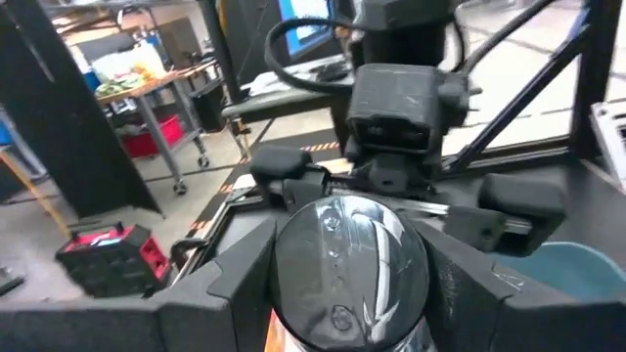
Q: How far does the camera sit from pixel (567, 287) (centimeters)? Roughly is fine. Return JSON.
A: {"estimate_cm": 35}
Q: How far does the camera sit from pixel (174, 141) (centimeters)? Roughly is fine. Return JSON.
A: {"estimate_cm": 306}
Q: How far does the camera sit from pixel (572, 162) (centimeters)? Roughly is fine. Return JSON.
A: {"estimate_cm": 59}
